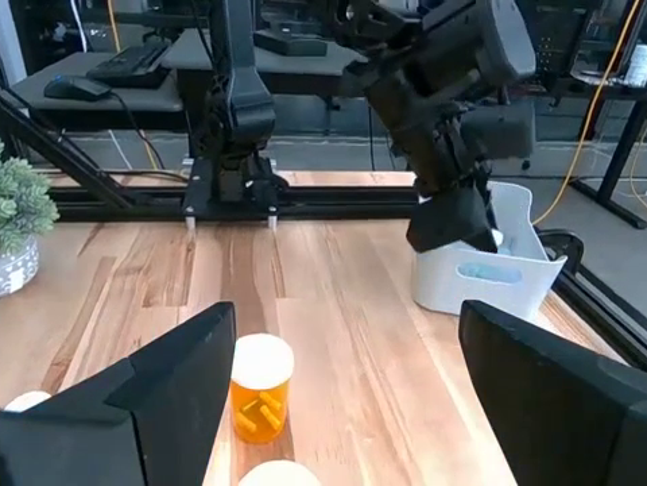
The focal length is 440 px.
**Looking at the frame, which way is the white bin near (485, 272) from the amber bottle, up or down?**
up

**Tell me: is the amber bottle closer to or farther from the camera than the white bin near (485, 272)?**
closer

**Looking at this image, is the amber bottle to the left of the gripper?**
Yes

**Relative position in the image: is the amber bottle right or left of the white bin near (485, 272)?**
left

